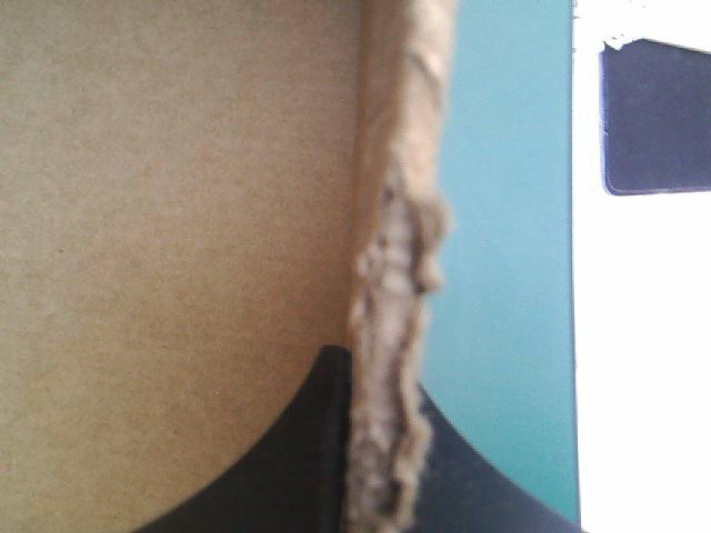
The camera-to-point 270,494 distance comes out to 66 mm.
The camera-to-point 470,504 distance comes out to 65 mm.
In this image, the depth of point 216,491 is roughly 67 mm.
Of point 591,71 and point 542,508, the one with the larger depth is point 591,71.
